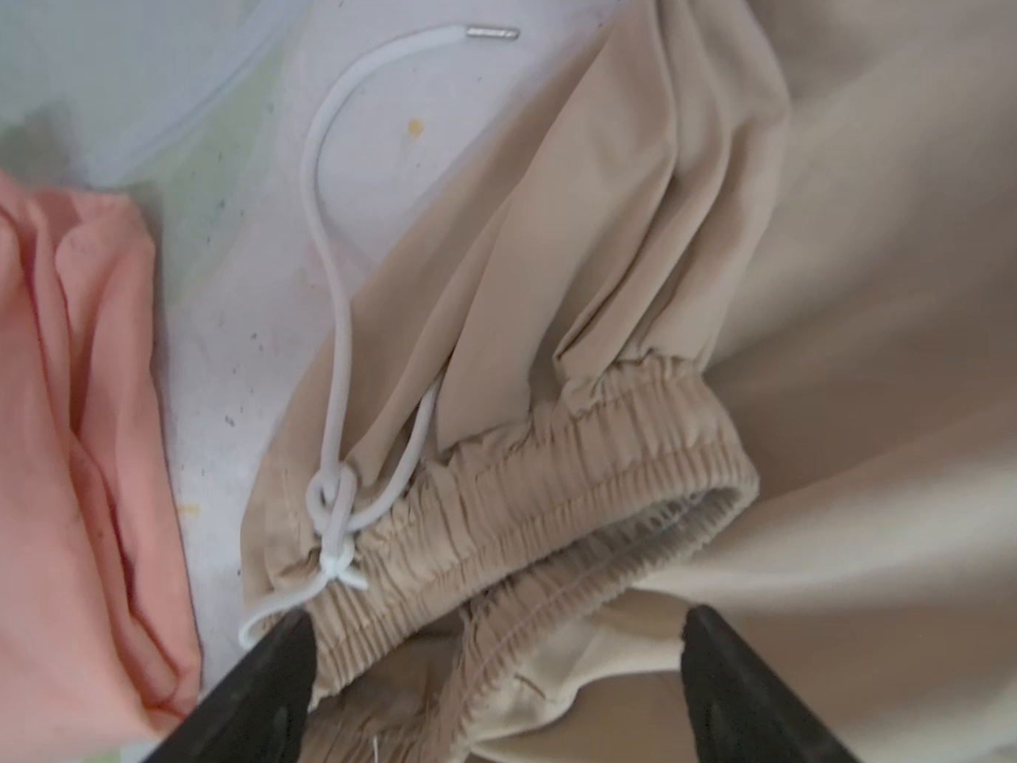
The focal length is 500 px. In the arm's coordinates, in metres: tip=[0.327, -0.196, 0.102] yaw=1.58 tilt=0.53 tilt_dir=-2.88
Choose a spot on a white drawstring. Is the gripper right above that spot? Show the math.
White drawstring: pixel (341, 352)
Spot straight below the gripper: (522, 559)
Gap right in the image ≈ -0.065 m
Gap up in the image ≈ 0.057 m
Image right, in the arm's axes = (cos(yaw), sin(yaw)) = (cos(1.58), sin(1.58)) = (-0.009, 1.000)
Image up, in the arm's axes = (-sin(yaw), cos(yaw)) = (-1.000, -0.009)
Move = gap right × image right + gap up × image up = -0.065 × (-0.009, 1.000) + 0.057 × (-1.000, -0.009) = (-0.056, -0.066) m
Goal = tip + move = (0.327, -0.196) + (-0.056, -0.066) = (0.271, -0.262) m
Length of the move = √((-0.056)² + (-0.066)²) = 0.087 m
Lined up (within 0.02 m)? 0.087 ≥ 0.02, so no
